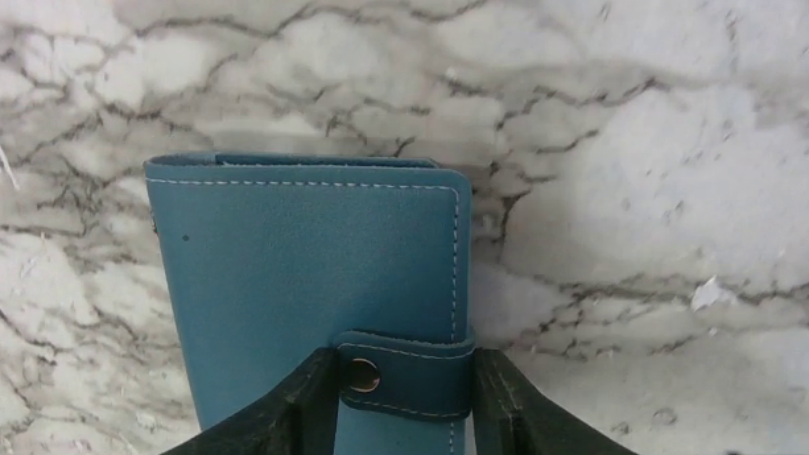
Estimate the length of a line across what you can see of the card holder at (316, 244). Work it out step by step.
Real span ~ 7.7 cm
Edge pixels: (179, 330), (473, 341)
Span in the image = sqrt((473 - 179)**2 + (341 - 330)**2) = 294 px
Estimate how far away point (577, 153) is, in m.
0.13
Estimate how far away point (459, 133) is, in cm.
13.2
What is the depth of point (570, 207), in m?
0.14
